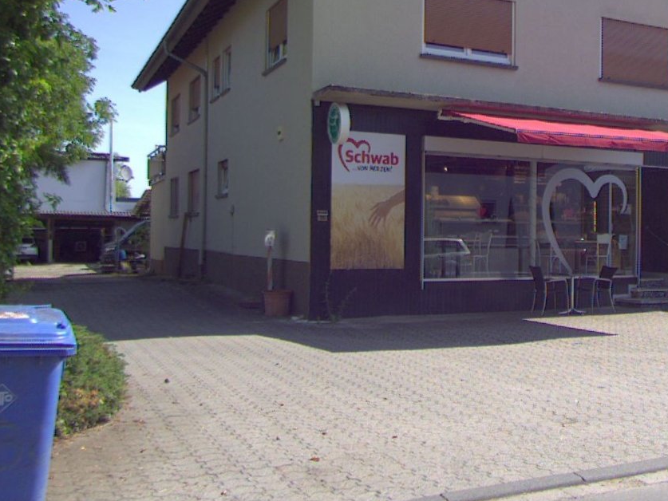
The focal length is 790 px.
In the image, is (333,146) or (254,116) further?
(254,116)

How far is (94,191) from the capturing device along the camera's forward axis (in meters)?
52.6

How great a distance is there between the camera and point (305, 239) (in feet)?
43.5

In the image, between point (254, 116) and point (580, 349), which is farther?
point (254, 116)

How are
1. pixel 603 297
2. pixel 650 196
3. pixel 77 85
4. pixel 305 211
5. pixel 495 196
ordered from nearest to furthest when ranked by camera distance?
pixel 305 211 → pixel 603 297 → pixel 650 196 → pixel 495 196 → pixel 77 85

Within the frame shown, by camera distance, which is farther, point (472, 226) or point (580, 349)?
point (472, 226)

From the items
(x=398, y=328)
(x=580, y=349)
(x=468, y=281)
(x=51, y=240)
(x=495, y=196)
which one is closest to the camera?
(x=580, y=349)

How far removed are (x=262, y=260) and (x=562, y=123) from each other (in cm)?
584

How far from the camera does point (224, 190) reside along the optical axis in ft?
63.0

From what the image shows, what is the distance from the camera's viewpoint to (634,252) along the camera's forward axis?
16.8 metres

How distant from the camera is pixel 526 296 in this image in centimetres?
1470

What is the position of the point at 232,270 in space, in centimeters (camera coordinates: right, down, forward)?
(-221, 42, 1822)

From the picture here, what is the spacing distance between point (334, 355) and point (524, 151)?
6764 millimetres

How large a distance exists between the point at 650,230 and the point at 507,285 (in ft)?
13.8

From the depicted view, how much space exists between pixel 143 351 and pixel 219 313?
154 inches

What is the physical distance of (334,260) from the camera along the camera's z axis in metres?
13.4

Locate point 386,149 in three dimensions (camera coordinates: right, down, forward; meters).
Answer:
(0.94, -1.69, 13.64)

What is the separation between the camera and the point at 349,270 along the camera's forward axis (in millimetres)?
13485

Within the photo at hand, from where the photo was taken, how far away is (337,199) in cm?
1337

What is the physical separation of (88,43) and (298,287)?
26907 millimetres

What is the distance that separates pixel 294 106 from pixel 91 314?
4.72 metres

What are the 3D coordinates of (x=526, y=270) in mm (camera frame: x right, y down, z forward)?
(3683, 388, 14723)

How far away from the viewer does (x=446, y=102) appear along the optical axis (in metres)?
13.5
